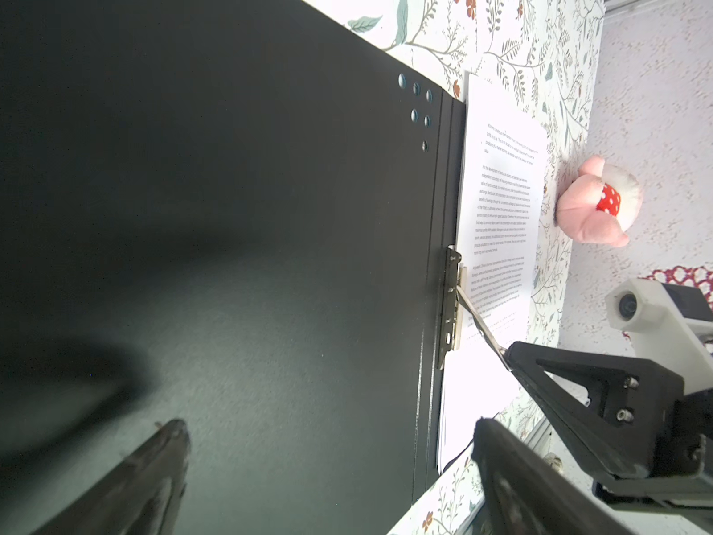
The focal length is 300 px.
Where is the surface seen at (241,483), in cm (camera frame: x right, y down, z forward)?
(-5.3, 9.3, 13.5)

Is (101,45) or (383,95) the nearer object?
(101,45)

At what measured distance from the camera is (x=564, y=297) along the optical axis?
666mm

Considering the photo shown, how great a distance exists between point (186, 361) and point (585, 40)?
0.67 metres

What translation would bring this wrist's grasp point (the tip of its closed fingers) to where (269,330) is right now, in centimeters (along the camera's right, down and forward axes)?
(-3.3, -2.3, 4.0)

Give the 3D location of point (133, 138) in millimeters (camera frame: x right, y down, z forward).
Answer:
(-70, -38, 88)

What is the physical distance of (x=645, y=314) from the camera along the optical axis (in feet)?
0.77

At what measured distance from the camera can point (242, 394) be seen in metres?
0.13

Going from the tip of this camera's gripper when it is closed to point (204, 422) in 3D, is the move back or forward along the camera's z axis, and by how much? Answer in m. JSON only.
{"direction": "forward", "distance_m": 0.024}

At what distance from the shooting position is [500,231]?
1.040 ft

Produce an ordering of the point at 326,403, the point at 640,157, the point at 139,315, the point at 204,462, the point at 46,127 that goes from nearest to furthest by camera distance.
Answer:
the point at 46,127, the point at 139,315, the point at 204,462, the point at 326,403, the point at 640,157

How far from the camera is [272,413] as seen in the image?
0.14 m

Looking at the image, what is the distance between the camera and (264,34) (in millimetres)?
114

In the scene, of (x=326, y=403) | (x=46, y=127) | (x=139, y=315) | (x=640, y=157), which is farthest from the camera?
(x=640, y=157)

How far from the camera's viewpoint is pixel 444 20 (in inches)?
8.07

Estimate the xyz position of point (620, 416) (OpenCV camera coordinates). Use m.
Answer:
(0.154, 0.081, 0.187)

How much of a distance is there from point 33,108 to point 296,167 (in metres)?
0.08

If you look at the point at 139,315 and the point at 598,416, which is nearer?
the point at 139,315

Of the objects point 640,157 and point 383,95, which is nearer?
point 383,95

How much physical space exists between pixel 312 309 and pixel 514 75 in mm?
307

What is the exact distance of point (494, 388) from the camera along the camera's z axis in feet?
1.21

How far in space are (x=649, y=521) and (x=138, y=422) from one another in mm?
876

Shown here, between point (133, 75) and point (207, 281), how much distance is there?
0.216 feet

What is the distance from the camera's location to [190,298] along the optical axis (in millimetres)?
107

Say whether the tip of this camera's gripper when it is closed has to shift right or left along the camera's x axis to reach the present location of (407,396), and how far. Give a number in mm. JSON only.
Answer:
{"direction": "right", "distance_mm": 45}

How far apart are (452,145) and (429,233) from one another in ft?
0.21

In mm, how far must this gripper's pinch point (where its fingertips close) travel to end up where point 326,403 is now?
76
